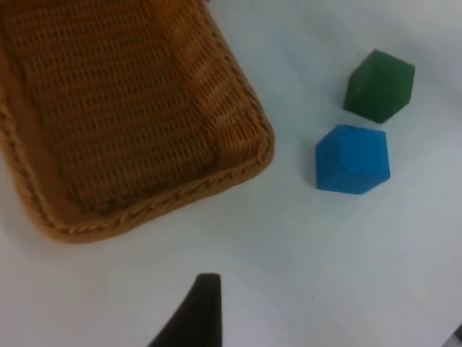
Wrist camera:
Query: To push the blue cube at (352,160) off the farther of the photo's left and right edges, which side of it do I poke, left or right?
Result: right
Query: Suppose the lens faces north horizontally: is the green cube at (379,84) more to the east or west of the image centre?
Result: east
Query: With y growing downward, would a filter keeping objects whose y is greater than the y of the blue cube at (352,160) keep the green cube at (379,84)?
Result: no
